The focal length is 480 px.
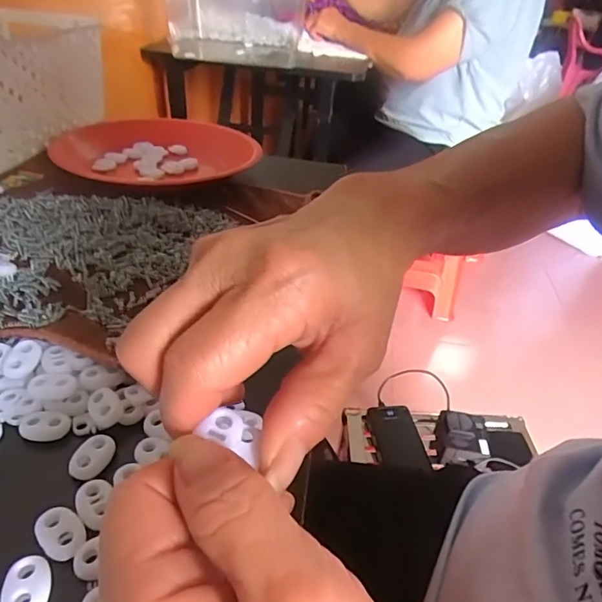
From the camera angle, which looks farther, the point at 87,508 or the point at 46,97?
the point at 46,97

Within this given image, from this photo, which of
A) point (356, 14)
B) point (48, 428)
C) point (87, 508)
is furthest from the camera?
point (356, 14)

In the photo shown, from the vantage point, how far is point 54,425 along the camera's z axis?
0.229 meters

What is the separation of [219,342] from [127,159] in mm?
435

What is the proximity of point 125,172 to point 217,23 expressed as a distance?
1.183 m

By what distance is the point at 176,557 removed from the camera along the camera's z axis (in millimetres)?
119

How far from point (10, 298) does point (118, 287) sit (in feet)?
0.213

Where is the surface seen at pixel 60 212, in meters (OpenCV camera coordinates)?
(-0.195, -0.072, 0.389)

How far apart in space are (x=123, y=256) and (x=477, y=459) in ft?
1.988

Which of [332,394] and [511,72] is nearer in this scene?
[332,394]

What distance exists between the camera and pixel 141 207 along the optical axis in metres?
0.398

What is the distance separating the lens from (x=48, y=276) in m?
0.326

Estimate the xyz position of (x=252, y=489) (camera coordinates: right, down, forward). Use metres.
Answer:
(-0.012, 0.048, 0.122)

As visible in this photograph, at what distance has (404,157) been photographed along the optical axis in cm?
129.2

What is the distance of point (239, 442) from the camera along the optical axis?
0.154 meters

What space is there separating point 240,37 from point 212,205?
4.201 ft

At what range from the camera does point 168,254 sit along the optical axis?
35.8cm

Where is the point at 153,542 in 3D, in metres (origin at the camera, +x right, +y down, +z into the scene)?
(-0.037, 0.060, 0.120)

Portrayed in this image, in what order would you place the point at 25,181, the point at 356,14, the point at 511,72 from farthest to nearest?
the point at 356,14 → the point at 511,72 → the point at 25,181

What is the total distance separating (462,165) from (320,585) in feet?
0.757

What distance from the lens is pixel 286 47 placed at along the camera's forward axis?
4.591ft

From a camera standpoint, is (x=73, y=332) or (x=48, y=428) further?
(x=73, y=332)

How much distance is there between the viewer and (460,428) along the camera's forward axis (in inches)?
29.23
